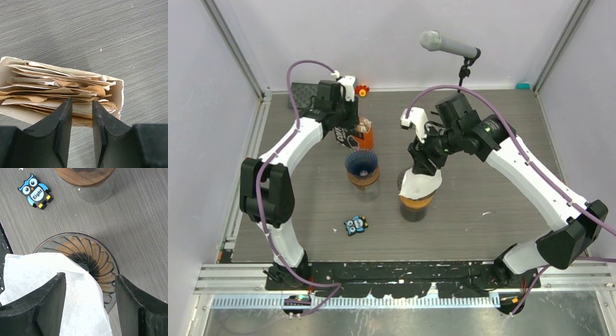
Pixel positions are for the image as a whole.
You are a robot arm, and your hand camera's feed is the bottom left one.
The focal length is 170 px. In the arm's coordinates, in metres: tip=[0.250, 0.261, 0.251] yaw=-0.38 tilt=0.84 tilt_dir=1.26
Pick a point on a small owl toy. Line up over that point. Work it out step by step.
Small owl toy: at (35, 194)
Spot straight below the gripper: (90, 277)
Error right in the image ~ -0.139 m
Error up in the image ~ 0.147 m
Image right, in the arm's axes = (cos(yaw), sin(yaw)) = (cos(-0.38), sin(-0.38)) = (0.929, -0.371)
Image up, in the arm's axes = (-sin(yaw), cos(yaw)) = (0.371, 0.929)
Move = error right * image right + error up * image up = -0.139 * (0.929, -0.371) + 0.147 * (0.371, 0.929) = (-0.075, 0.188) m
Target = tip + move = (0.250, 0.261) + (-0.075, 0.188) = (0.175, 0.449) m
Distance to move = sqrt((-0.075)**2 + 0.188**2) = 0.202 m
Already lined up (within 0.02 m)? 0.202 >= 0.02, so no
